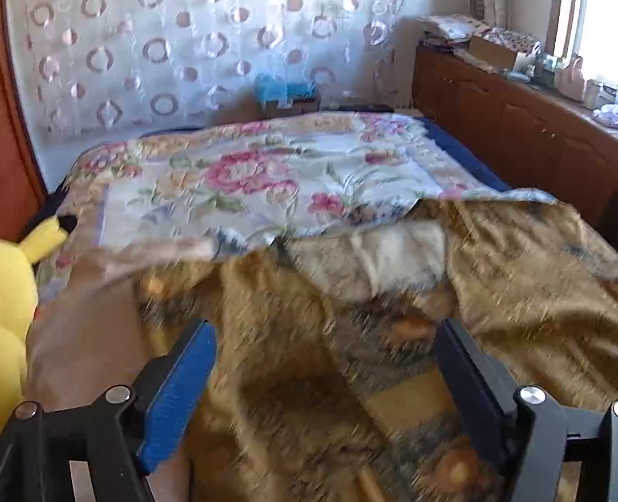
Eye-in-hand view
1. How far does the camera sit from the point at [286, 81]?
Estimated at 169cm.
2. Distance of the point at [531, 144] from camera < 160cm?
yes
3. What's the 3D distance the point at [286, 81] to the point at [608, 148]?
It's about 154cm.
4. How far off is the point at [492, 134] from whoever took this picture?
Looks like 141cm.
5. From where this photo was taken, how far away is the point at [184, 39]?
Estimated at 139cm.
6. The point at [182, 183] is how far from the camera?
I'd say 91cm.
7. What is the depth value of the point at [536, 141]?
Roughly 118cm from the viewpoint.
